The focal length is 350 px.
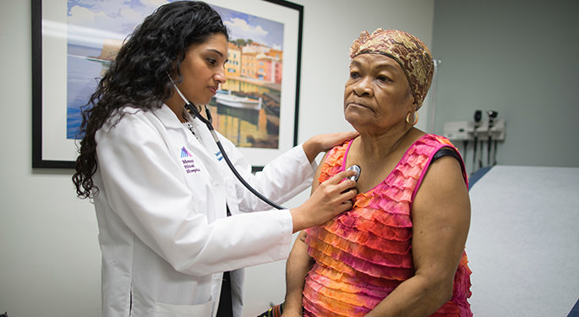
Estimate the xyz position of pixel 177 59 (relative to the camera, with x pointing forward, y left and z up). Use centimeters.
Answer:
(103, 32, 29)

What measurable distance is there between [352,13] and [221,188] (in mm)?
1727

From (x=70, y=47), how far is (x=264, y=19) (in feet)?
3.22

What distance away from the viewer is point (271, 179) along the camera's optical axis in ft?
4.54

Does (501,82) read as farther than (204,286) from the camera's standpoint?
Yes

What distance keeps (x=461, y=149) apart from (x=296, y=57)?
1375 mm

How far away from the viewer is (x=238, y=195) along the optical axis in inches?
53.9

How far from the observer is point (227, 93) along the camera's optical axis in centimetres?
190

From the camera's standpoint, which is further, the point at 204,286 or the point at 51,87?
the point at 51,87

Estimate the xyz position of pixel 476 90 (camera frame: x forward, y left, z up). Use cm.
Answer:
(242, -128, 46)

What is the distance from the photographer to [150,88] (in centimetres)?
102

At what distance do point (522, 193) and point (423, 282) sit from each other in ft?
4.34

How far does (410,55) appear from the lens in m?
0.87

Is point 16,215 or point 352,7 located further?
point 352,7

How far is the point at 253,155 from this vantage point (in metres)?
2.02

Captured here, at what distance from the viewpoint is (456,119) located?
2549mm

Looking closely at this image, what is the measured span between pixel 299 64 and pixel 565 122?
1582mm

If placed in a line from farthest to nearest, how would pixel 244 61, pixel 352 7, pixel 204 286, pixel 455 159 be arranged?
1. pixel 352 7
2. pixel 244 61
3. pixel 204 286
4. pixel 455 159

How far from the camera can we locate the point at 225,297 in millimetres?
1262

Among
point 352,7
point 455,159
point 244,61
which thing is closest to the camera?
point 455,159

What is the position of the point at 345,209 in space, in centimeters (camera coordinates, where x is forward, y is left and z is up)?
(94, -15, -14)

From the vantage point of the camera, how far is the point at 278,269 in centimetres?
210

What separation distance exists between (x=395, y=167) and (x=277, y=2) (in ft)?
4.83
